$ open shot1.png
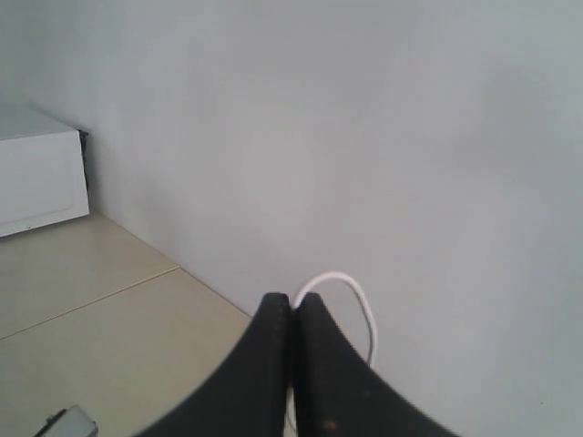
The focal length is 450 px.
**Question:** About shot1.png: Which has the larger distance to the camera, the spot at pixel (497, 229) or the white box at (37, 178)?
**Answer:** The white box at (37, 178).

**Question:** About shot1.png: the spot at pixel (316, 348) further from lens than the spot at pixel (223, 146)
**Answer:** No.

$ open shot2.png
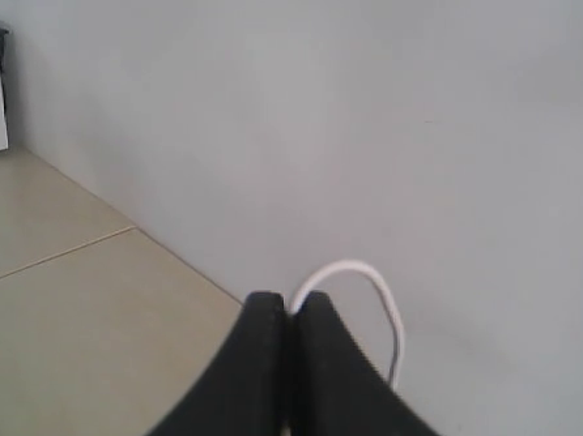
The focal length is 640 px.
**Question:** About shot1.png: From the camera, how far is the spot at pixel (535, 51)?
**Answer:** 43.6 cm.

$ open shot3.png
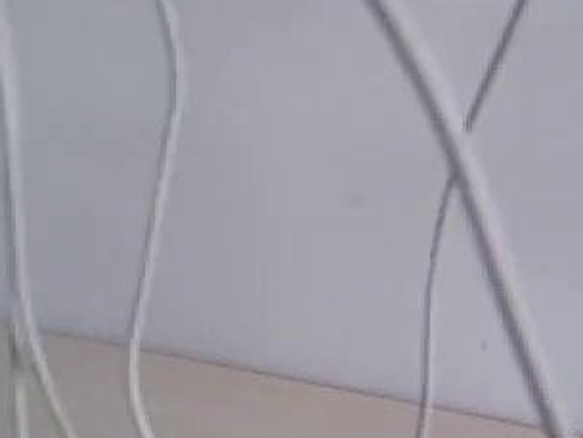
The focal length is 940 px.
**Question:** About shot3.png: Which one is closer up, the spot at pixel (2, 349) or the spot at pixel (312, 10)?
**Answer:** The spot at pixel (312, 10).

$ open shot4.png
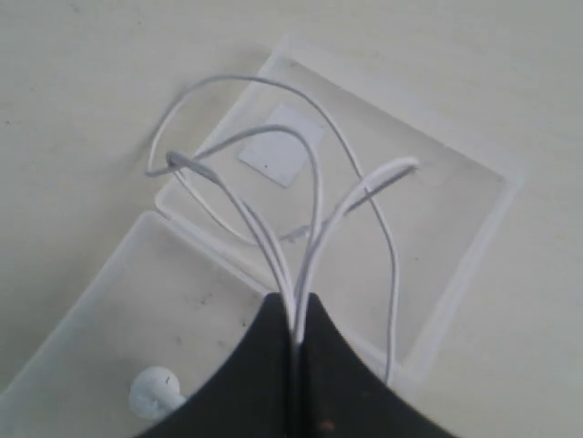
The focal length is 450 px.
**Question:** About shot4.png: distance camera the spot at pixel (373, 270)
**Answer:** 17.2 cm.

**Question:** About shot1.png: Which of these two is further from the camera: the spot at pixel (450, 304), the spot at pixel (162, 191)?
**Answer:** The spot at pixel (162, 191).

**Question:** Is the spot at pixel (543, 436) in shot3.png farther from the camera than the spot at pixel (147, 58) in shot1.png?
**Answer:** No.

